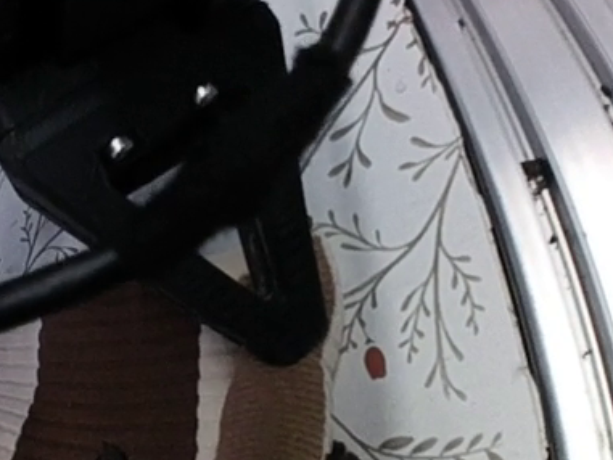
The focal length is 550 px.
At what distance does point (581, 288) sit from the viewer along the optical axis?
12.5 cm

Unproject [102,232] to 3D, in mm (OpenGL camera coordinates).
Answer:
(-37, -1, -94)

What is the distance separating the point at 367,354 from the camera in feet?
0.455

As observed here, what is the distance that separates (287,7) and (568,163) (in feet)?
0.386

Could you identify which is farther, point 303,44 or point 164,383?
point 303,44

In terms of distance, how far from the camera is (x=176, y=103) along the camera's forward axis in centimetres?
10.2

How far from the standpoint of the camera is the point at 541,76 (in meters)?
0.149

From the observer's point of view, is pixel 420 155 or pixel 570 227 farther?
pixel 420 155

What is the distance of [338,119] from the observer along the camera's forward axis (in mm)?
168

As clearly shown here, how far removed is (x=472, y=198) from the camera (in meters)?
0.144

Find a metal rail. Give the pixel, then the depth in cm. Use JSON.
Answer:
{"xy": [584, 240], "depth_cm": 12.9}

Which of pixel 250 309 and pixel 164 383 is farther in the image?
pixel 164 383

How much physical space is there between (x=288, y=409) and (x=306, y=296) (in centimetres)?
2.6

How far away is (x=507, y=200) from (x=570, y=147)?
2.4 centimetres

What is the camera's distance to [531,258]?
132 mm

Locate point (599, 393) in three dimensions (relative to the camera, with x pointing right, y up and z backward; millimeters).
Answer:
(70, -39, -115)

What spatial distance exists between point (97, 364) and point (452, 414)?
104mm

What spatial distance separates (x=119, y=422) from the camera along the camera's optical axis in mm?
146
